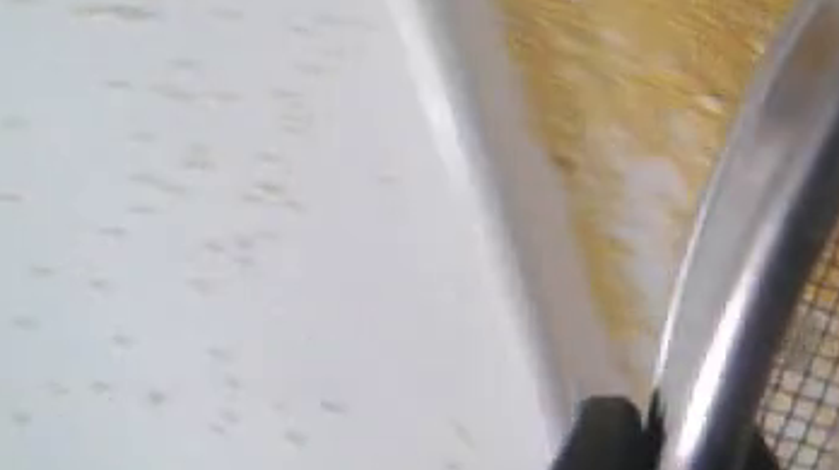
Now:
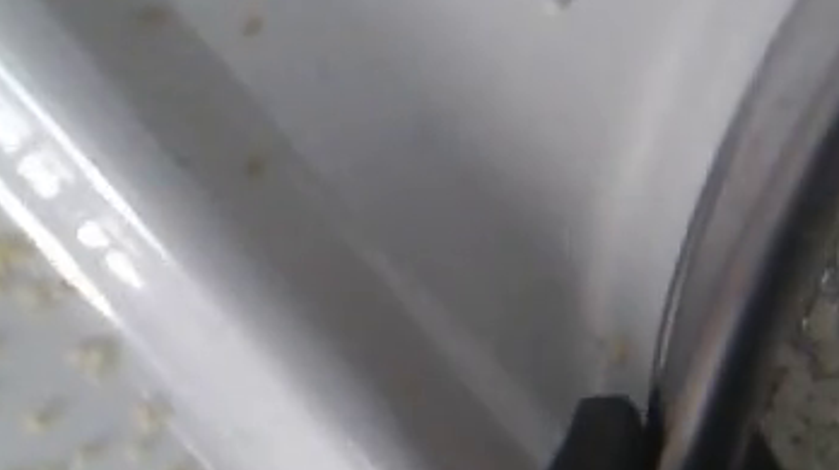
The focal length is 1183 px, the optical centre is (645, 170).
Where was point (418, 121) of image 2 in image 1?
out of view
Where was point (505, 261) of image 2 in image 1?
out of view
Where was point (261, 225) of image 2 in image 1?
out of view
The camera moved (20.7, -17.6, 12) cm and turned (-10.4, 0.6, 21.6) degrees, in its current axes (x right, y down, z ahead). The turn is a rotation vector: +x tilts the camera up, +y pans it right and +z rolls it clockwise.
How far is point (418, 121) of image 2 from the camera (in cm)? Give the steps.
Match in image 1: out of view, so can't triangulate
Estimated depth: about 12.7 cm
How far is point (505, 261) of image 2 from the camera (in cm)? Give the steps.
Match in image 1: out of view, so can't triangulate
Estimated depth: about 13.2 cm
